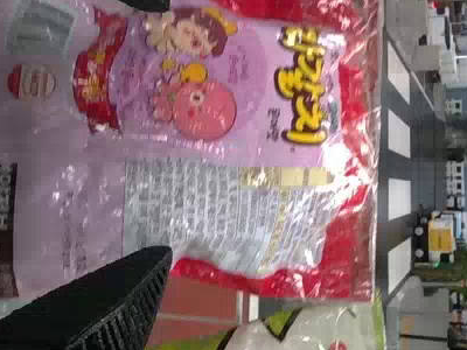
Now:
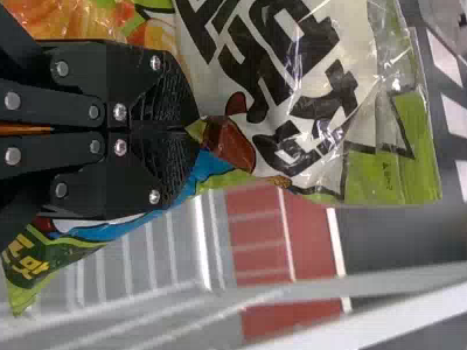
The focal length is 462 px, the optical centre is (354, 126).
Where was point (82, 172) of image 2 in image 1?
moved
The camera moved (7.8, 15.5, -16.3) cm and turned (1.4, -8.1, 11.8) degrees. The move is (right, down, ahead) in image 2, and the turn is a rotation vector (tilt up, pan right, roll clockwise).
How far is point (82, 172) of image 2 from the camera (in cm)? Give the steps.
Match in image 1: it moved, so can't triangulate
Depth by eye: about 12.0 cm
